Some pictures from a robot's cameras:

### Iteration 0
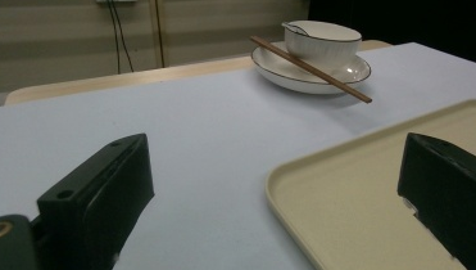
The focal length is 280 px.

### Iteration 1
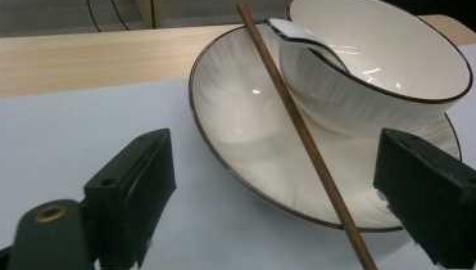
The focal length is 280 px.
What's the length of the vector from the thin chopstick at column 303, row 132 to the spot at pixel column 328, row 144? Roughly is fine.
5 centimeters
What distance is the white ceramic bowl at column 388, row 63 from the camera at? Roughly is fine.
20 centimeters
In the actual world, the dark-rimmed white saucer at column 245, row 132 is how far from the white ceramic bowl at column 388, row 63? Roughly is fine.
12 centimeters
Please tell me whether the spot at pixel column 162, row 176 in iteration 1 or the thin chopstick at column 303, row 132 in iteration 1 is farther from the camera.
the thin chopstick at column 303, row 132 in iteration 1
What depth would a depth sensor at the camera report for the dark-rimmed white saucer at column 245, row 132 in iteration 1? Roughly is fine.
18 centimeters
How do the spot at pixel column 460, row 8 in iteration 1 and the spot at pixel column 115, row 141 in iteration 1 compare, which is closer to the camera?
the spot at pixel column 115, row 141 in iteration 1
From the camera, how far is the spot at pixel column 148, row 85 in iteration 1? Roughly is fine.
21 centimeters
